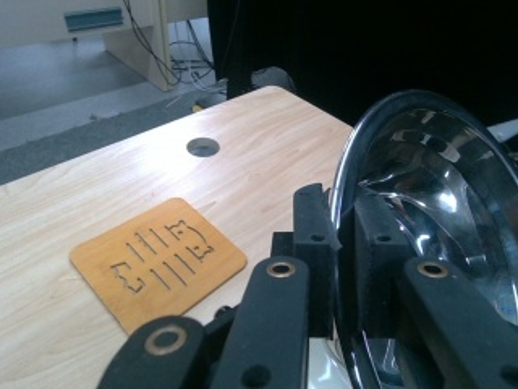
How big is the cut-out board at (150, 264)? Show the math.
Real size ≈ 13.8 cm
Edge pixels: (103, 300), (207, 221)
Size in the image = √((207 - 103)² + (300 - 221)²) = 131 px
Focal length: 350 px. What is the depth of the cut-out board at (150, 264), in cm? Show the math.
Distance = focal length · real size / size in the image = 350 · 13.8 / 131 = 36.9 cm
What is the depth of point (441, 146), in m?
0.187
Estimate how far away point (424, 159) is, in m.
0.189
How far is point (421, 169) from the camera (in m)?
0.190
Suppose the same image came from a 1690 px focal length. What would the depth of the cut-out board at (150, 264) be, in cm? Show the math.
Distance = focal length · real size / size in the image = 1690 · 13.8 / 131 = 178.0 cm
